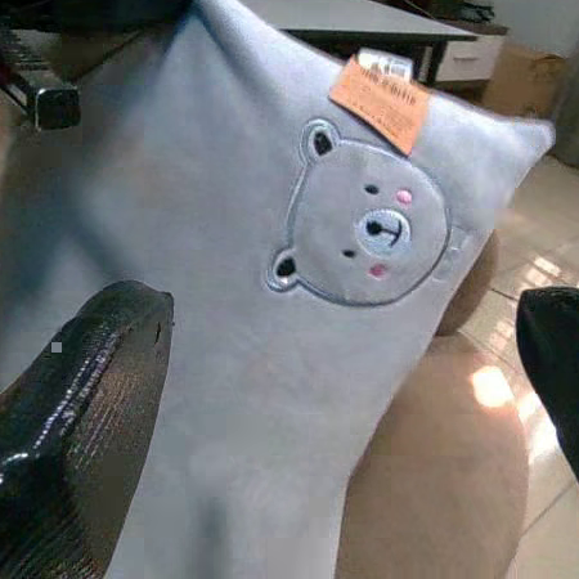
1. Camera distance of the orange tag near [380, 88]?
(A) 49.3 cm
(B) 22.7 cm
(B) 22.7 cm
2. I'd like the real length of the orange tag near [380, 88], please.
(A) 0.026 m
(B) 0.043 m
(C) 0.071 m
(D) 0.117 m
(B) 0.043 m
